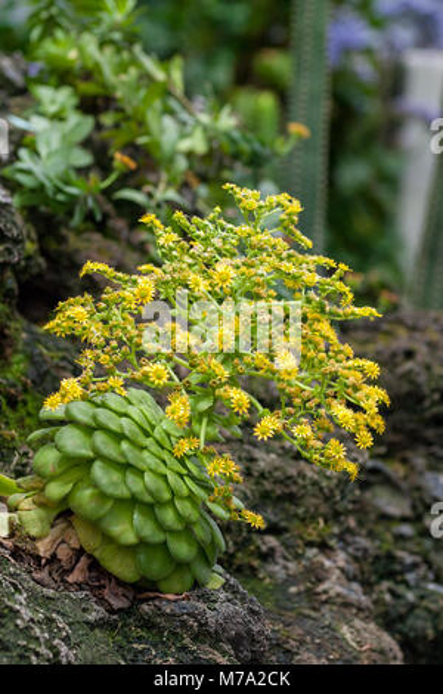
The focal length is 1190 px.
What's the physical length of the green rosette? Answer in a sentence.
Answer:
In real life, the green rosette is about 11.4 centimetres long.
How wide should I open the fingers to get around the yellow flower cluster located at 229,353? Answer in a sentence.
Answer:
The true width of the yellow flower cluster located at 229,353 is 15.7 centimetres.
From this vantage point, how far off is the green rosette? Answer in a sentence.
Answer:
The green rosette has a depth from the camera of 53.2 centimetres.
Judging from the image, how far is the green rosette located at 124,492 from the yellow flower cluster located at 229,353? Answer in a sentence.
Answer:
The distance separating the green rosette located at 124,492 and the yellow flower cluster located at 229,353 is roughly 8.4 centimetres.
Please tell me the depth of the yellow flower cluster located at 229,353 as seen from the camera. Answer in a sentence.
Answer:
The depth of the yellow flower cluster located at 229,353 is 56.4 centimetres.
